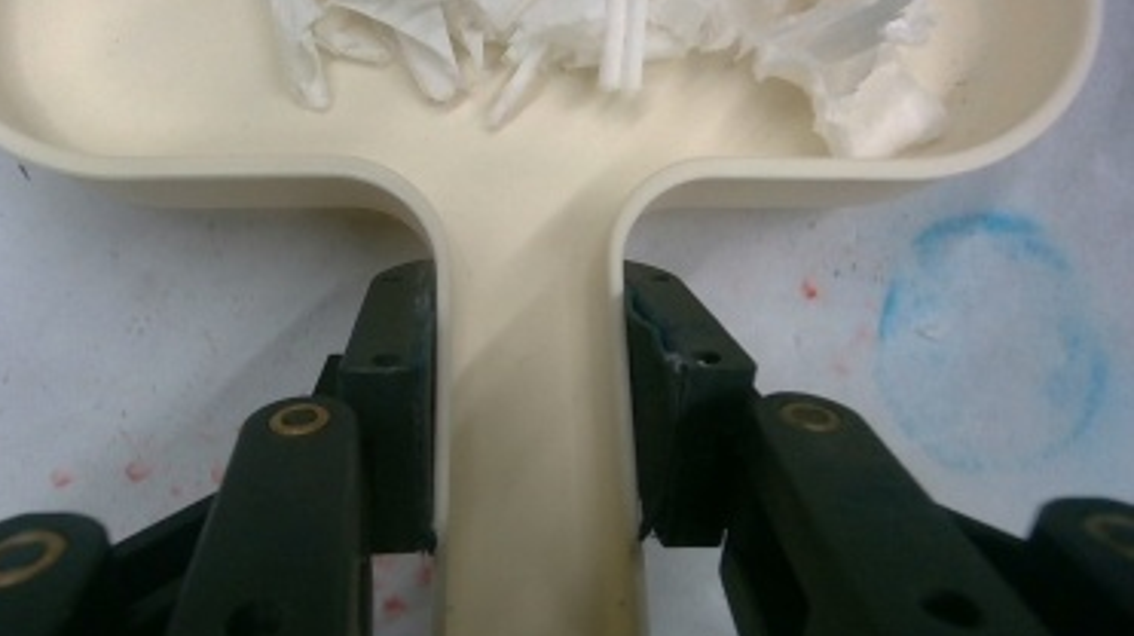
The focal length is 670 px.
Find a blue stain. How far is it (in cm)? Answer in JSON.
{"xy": [991, 359], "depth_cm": 12.5}
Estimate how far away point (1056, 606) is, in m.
0.060
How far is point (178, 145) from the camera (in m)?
0.104
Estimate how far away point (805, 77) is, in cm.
10.5
